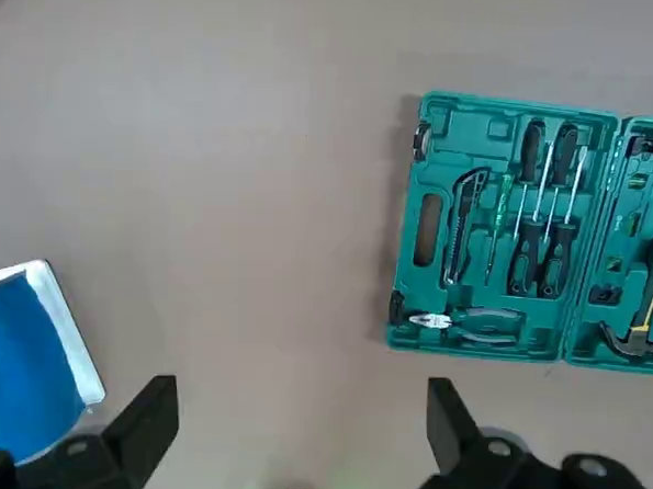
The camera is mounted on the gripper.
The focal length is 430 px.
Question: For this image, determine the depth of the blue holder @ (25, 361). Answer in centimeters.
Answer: About 57.2 centimetres

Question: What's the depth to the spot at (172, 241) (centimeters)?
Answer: About 61.4 centimetres

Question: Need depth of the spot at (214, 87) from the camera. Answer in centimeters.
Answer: About 56.3 centimetres

